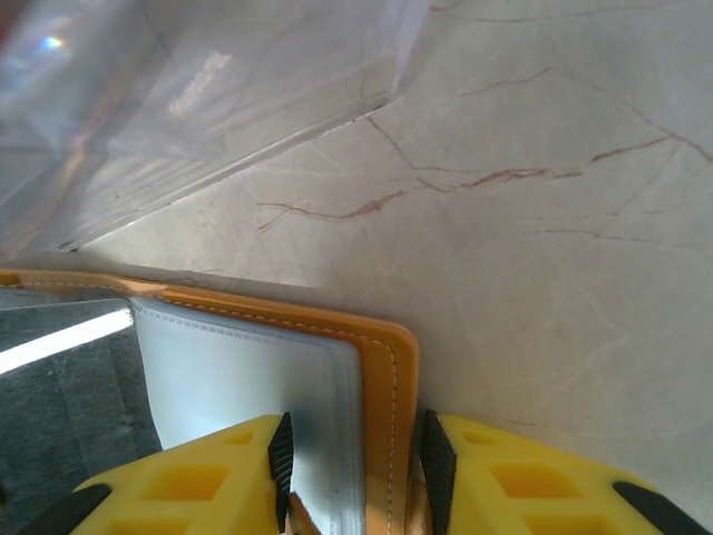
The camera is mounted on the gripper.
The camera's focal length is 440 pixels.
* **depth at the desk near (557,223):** 2.8 inches.
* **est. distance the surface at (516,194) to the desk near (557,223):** 0.3 inches.
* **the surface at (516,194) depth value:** 2.8 inches.
